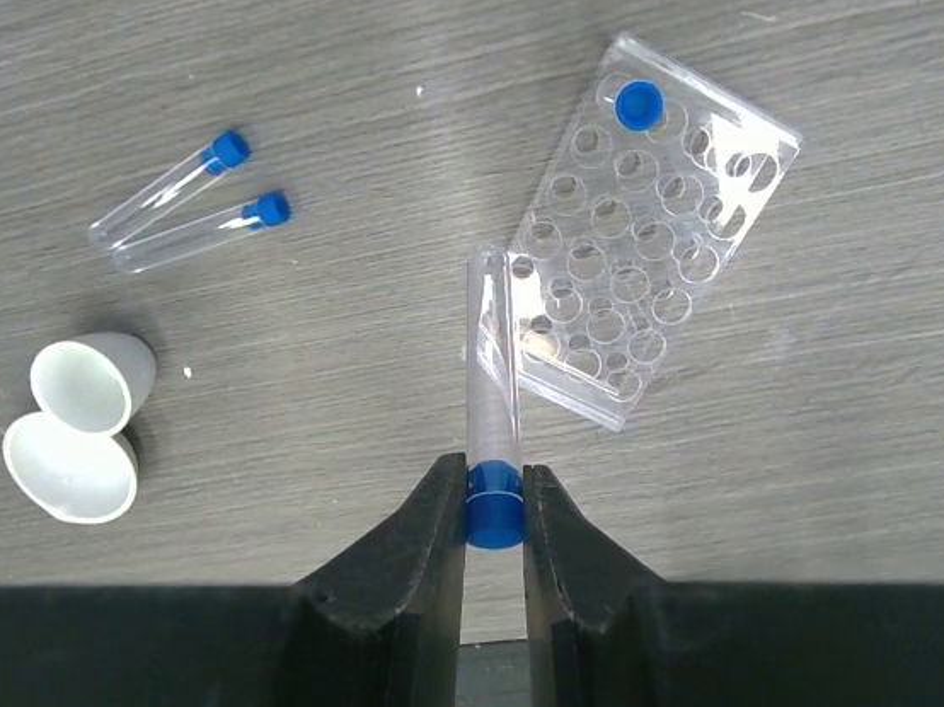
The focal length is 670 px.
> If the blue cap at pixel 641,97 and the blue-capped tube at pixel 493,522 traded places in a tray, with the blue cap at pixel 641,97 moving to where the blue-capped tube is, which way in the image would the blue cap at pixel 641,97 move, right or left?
left
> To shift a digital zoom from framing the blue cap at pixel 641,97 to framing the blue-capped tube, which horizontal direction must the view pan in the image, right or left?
left
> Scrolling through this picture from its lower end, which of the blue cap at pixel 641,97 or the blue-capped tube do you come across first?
the blue-capped tube
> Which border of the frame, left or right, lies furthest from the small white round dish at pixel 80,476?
right
